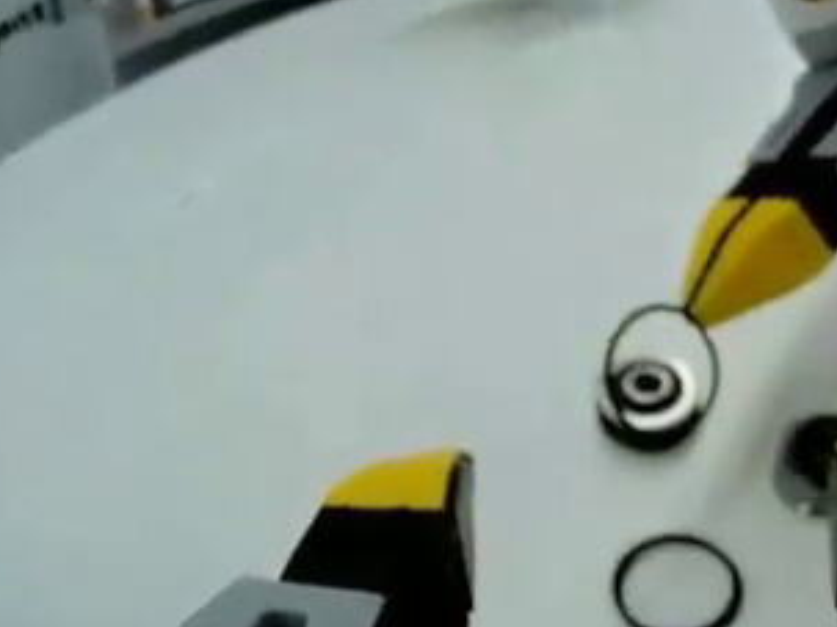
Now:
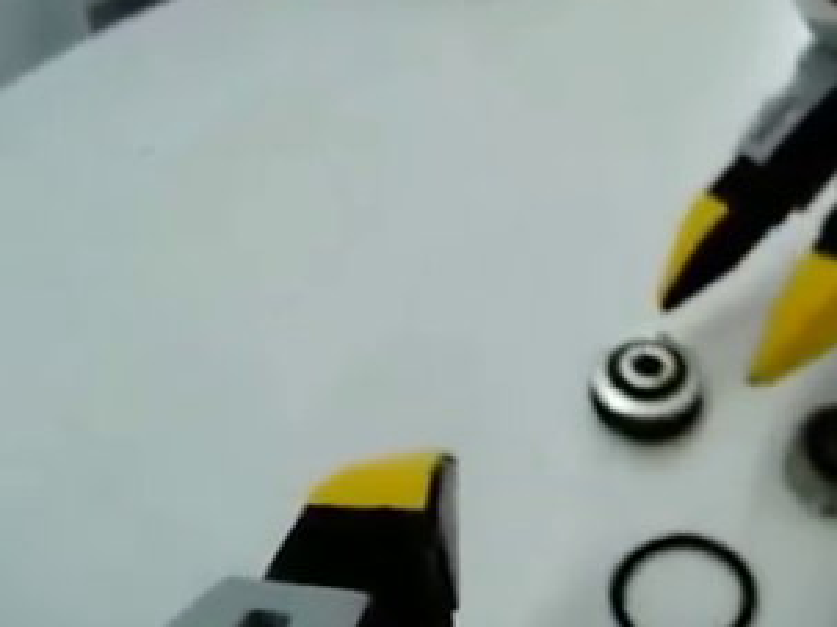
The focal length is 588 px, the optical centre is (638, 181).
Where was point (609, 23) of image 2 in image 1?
[617, 67]
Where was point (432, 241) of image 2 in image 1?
[452, 278]
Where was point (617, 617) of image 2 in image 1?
[617, 607]
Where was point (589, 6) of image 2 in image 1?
[599, 52]
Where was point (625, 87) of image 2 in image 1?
[632, 128]
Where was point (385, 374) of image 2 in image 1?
[410, 396]
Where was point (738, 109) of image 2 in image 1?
[741, 137]
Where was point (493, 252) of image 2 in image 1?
[508, 286]
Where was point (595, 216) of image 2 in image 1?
[602, 251]
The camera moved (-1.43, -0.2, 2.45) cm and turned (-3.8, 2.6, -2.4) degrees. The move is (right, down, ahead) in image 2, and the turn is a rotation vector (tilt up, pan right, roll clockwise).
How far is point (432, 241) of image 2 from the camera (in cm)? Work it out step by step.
Match in image 1: (452, 278)
Lens distortion: too large to triangulate
Depth by eye: about 29.4 cm
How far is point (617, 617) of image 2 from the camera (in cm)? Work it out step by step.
Match in image 1: (617, 607)
Lens distortion: too large to triangulate
Depth by eye: about 14.7 cm
